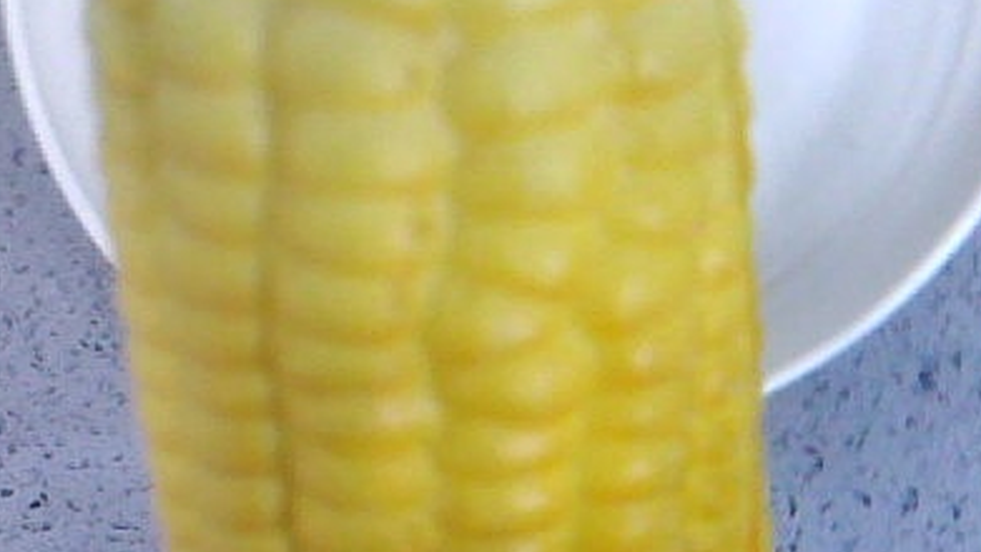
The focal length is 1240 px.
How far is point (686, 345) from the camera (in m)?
0.079
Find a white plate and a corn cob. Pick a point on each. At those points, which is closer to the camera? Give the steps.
White plate: at (914, 13), depth ≈ 23.4 cm
Corn cob: at (427, 151), depth ≈ 7.1 cm
Compare the depths: 7.1 < 23.4
Closer: corn cob
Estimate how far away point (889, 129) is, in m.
0.234
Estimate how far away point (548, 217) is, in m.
0.072
